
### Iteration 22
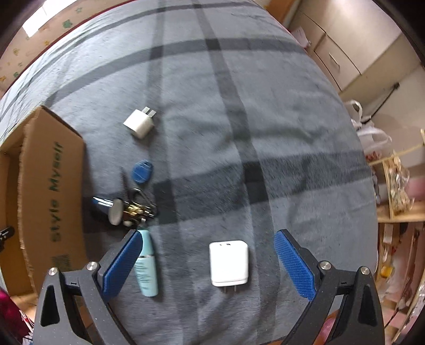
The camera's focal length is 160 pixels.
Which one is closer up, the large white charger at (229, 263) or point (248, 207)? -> That would be the large white charger at (229, 263).
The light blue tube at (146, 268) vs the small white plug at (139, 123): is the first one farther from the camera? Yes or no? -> No.
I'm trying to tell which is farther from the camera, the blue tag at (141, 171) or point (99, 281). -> Probably the blue tag at (141, 171).

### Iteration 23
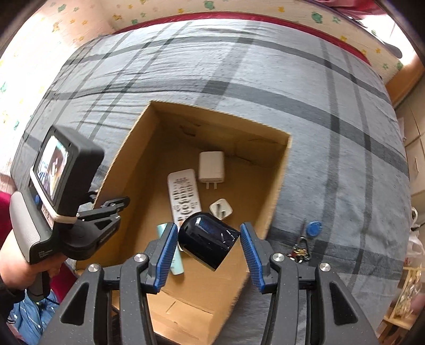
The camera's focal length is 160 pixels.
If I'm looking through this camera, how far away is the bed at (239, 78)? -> About 14.0 in from the camera.
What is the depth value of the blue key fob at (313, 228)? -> About 9.5 in from the camera.
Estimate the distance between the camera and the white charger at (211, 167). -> 10.8 in.
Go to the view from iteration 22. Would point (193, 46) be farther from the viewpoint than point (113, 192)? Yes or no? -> Yes.
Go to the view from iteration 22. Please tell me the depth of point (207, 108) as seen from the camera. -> 8.5 in.
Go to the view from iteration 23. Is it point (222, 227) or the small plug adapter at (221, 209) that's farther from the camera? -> That would be the small plug adapter at (221, 209).
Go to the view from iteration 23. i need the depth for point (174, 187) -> The camera is 10.7 in from point (174, 187).
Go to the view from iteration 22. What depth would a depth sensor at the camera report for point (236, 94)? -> Depth: 8.7 in.
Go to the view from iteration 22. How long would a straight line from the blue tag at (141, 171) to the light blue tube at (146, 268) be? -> It comes to 4.8 in.
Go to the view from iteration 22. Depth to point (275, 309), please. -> Approximately 6.5 in.
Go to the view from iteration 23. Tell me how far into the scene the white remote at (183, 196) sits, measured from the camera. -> I'd estimate 10.5 in.
